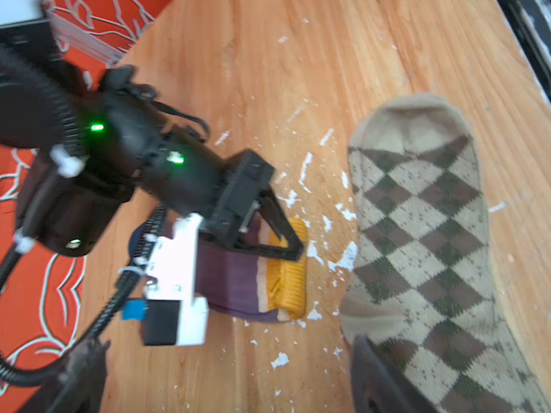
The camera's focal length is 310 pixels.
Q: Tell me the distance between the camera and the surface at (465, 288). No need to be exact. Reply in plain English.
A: The camera's distance to the surface at (465, 288) comes out to 22 cm.
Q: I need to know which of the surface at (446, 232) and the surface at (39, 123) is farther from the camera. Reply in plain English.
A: Of the surface at (446, 232) and the surface at (39, 123), the one with the larger depth is the surface at (446, 232).
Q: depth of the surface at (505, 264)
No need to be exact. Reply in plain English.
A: The estimated depth of the surface at (505, 264) from the camera is 22 cm.
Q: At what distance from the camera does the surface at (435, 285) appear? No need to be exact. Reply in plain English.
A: Along the camera's viewing axis, the surface at (435, 285) is 23 cm out.
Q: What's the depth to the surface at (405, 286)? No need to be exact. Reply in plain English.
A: The range from the camera to the surface at (405, 286) is 24 cm.
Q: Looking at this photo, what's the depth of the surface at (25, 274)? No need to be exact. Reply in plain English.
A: The distance between the lens and the surface at (25, 274) is 54 cm.
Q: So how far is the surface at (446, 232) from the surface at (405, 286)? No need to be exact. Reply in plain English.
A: The surface at (446, 232) and the surface at (405, 286) sit about 4 cm from each other.
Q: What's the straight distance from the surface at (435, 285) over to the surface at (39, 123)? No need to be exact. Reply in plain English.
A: Going straight from the surface at (435, 285) to the surface at (39, 123) covers 27 cm.
